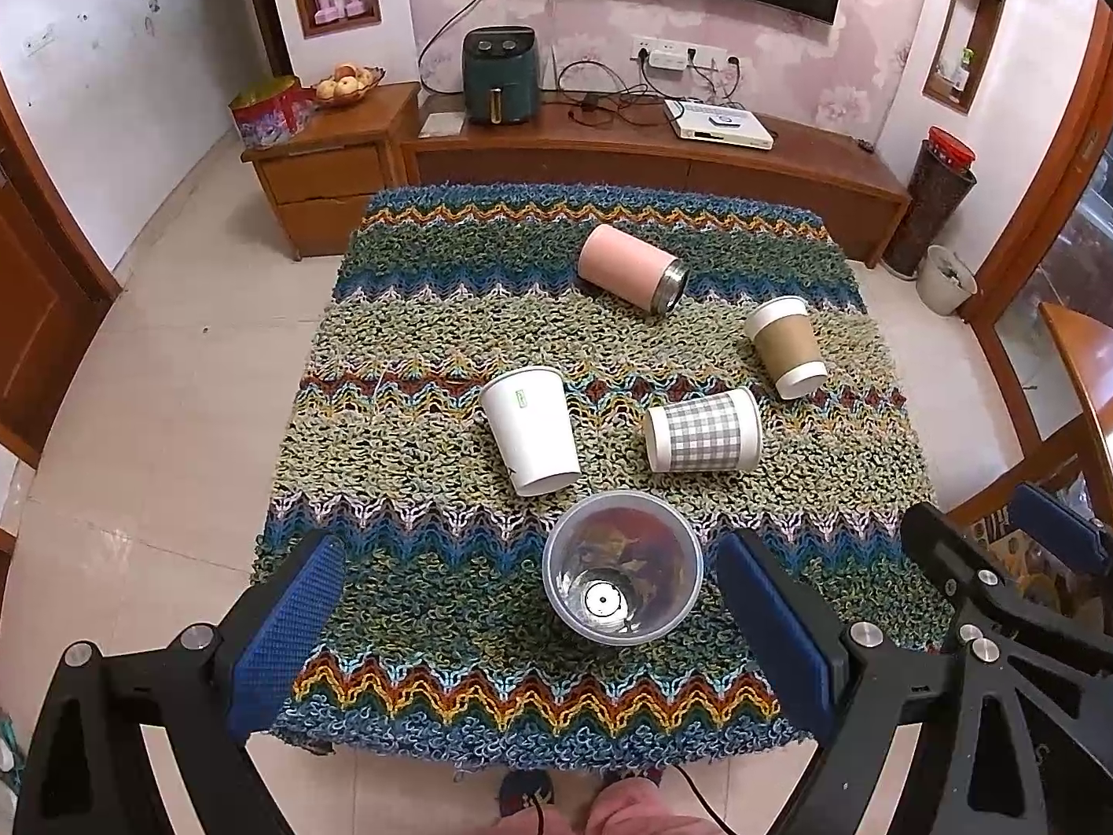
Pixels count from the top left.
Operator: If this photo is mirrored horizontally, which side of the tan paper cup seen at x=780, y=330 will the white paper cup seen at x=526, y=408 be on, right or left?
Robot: Right.
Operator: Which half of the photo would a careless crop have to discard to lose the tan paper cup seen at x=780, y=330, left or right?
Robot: Right.
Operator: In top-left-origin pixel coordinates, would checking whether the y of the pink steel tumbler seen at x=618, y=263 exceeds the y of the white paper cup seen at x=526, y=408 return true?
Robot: No.
